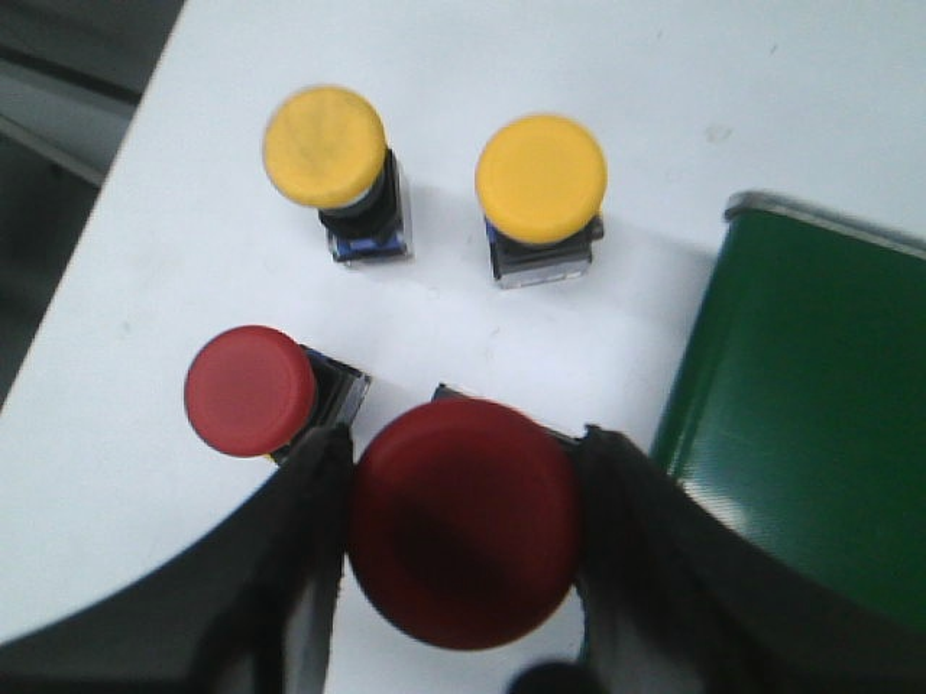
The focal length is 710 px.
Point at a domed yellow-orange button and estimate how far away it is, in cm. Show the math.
Pixel: (541, 172)
Endpoints: (483, 207), (601, 149)
Size in pixels = √((601 - 483)² + (207 - 149)²) = 131 px
True size ≈ 3.8 cm
Distance = focal length × true size / size in pixels = 710 × 3.8 / 131 = 20.6 cm
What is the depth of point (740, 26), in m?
0.289
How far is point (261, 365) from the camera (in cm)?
20.6
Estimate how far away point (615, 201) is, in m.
0.282
